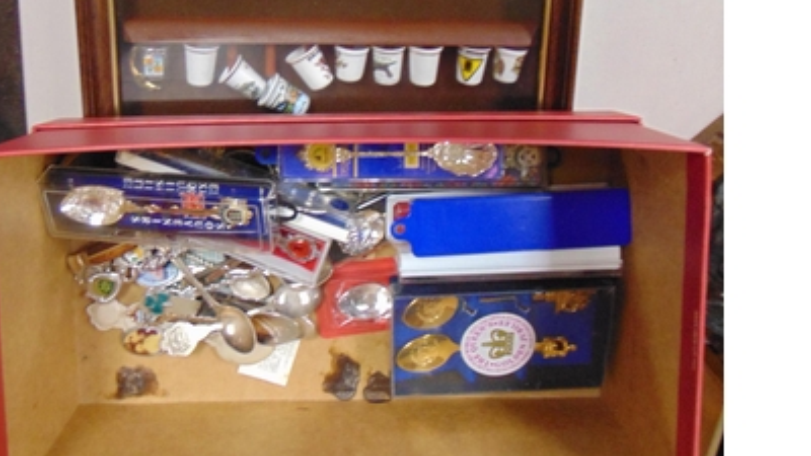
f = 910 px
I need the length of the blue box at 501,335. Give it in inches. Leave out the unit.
4.5
